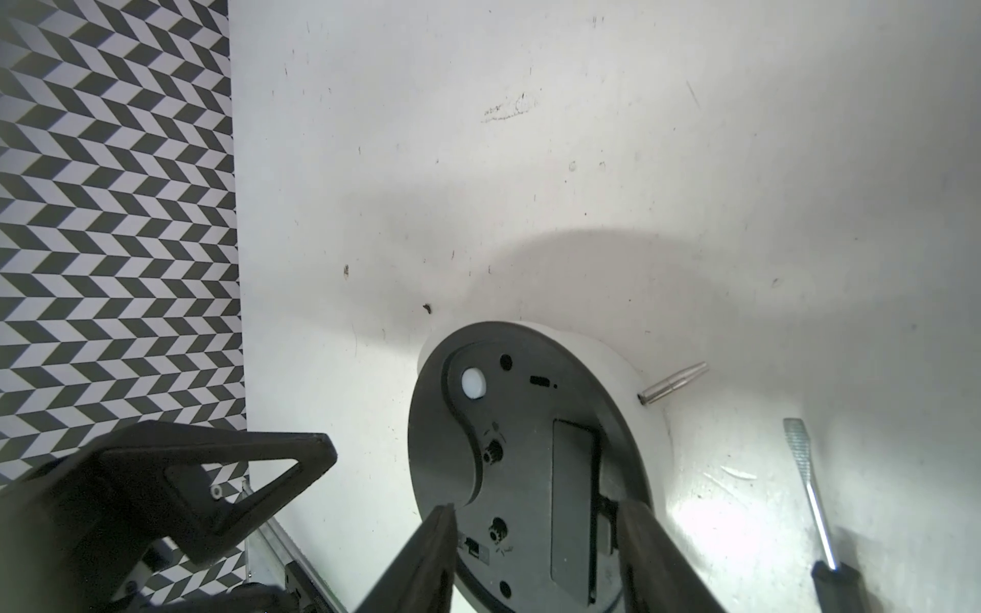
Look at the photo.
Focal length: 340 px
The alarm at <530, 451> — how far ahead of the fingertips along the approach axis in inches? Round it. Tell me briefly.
Approximately 1 inch.

